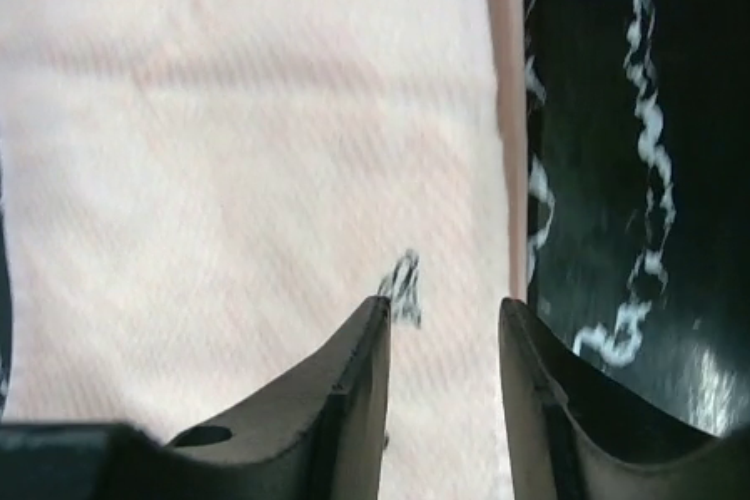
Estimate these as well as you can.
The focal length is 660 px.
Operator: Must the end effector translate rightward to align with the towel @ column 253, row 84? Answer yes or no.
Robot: no
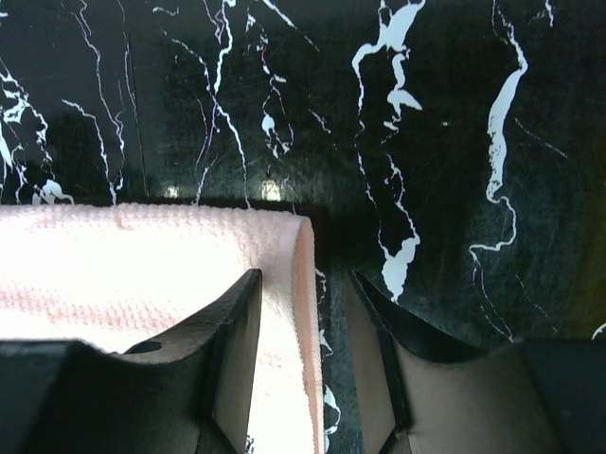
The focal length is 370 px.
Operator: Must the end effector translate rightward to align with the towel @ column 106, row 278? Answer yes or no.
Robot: no
